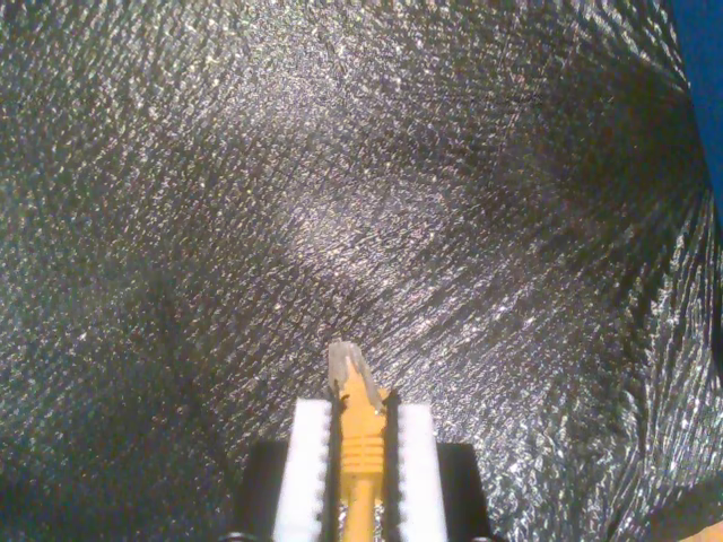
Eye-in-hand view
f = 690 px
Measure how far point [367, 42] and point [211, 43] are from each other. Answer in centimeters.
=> Looks like 8.6 centimetres.
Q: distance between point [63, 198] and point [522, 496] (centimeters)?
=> About 30.0 centimetres, straight-line.
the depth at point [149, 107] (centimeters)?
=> Point [149, 107] sits about 37.4 centimetres away.
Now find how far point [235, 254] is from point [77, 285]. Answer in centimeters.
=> Somewhere around 8.5 centimetres.
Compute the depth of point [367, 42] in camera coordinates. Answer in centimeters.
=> It's roughly 38.7 centimetres from the lens.
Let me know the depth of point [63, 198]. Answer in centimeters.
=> I'd say 37.0 centimetres.
